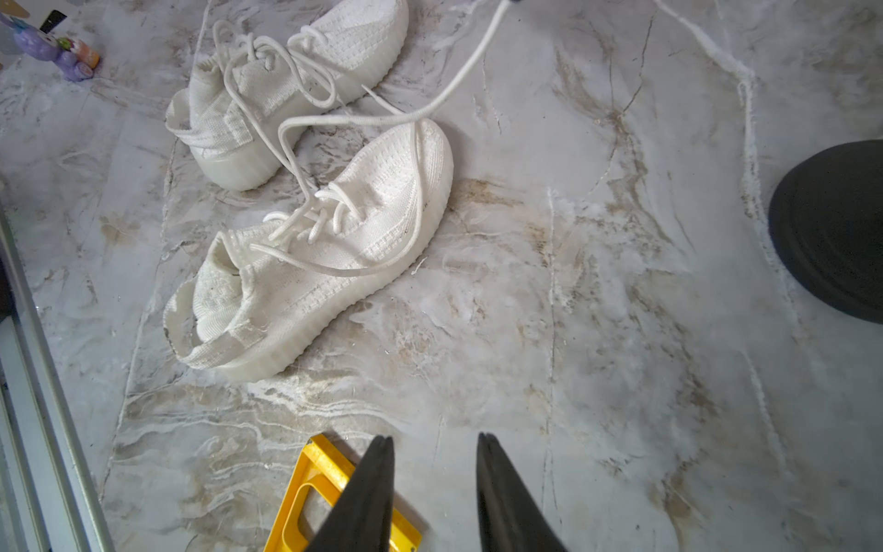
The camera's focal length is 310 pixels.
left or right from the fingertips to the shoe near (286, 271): Left
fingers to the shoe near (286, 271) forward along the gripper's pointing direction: 12.0 cm
